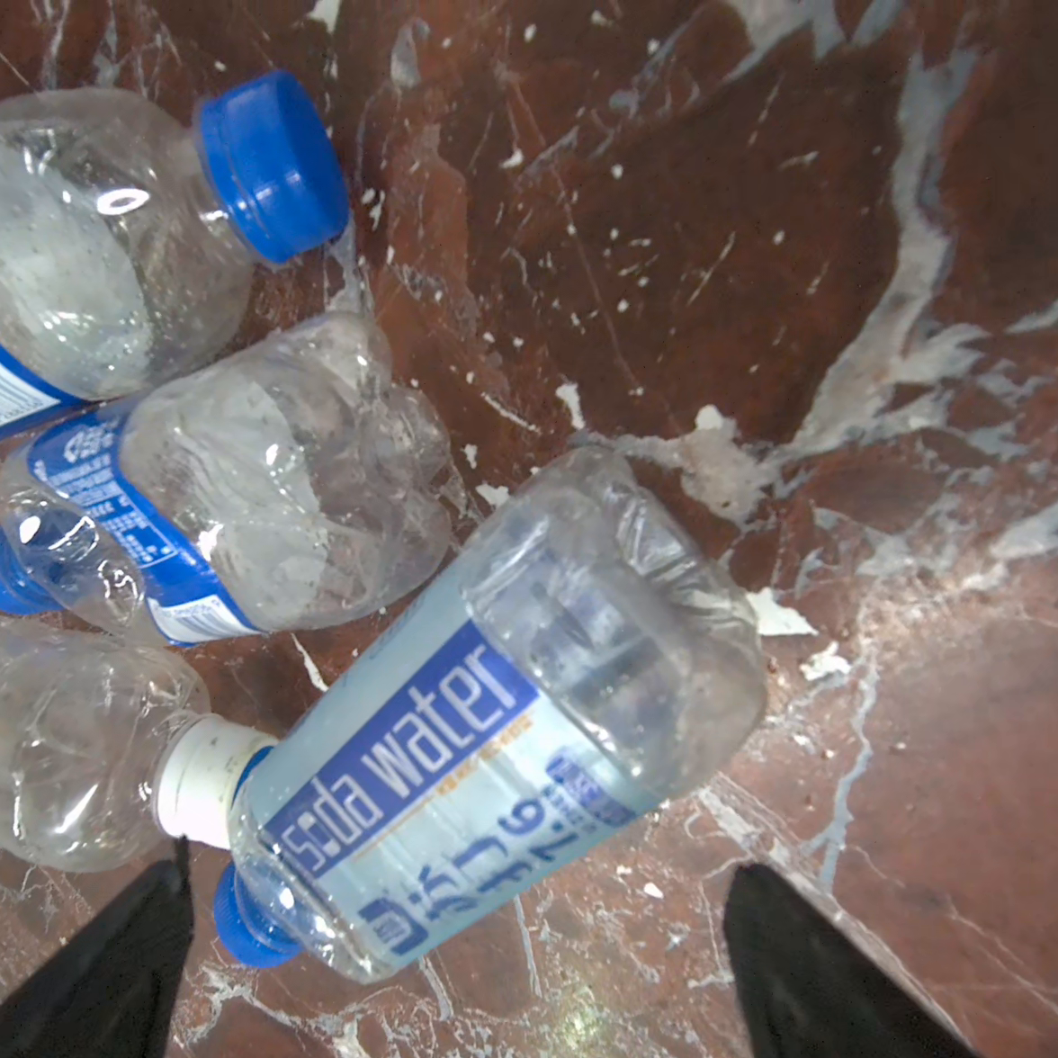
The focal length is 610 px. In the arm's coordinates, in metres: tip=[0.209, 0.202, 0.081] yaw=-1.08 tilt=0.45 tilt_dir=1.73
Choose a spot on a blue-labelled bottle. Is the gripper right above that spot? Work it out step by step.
Blue-labelled bottle: pixel (560, 687)
Spot straight below the gripper: (480, 822)
Gap right in the picture ~ 0.012 m
Gap up in the picture ~ 0.029 m
Picture right, in the arm's axes = (cos(yaw), sin(yaw)) = (cos(-1.08), sin(-1.08)) = (0.471, -0.882)
Picture up, in the arm's axes = (-sin(yaw), cos(yaw)) = (0.882, 0.471)
Move = gap right * picture right + gap up * picture up = 0.012 * (0.471, -0.882) + 0.029 * (0.882, 0.471) = (0.031, 0.003) m
New position = tip + move = (0.209, 0.202) + (0.031, 0.003) = (0.240, 0.205) m
Length of the move = sqrt(0.031**2 + 0.003**2) = 0.031 m
Lined up (within 0.02 m)? 0.031 >= 0.02, so no
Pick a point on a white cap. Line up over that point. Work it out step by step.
White cap: pixel (212, 751)
Spot straight below the gripper: (480, 822)
Gap right in the picture ~ -0.086 m
Gap up in the picture ~ -0.025 m, ignoring height (the point only appears above the landing spot because of the viewpoint)
Picture right, in the arm's axes = (cos(yaw), sin(yaw)) = (cos(-1.08), sin(-1.08)) = (0.471, -0.882)
Picture up, in the arm's axes = (-sin(yaw), cos(yaw)) = (0.882, 0.471)
Move = gap right * picture right + gap up * picture up = -0.086 * (0.471, -0.882) + (-0.025) * (0.882, 0.471) = (-0.063, 0.064) m
New position = tip + move = (0.209, 0.202) + (-0.063, 0.064) = (0.146, 0.266) m
Length of the move = sqrt((-0.063)**2 + 0.064**2) = 0.090 m
Lined up before moving (within 0.02 m)? 0.090 >= 0.02, so no
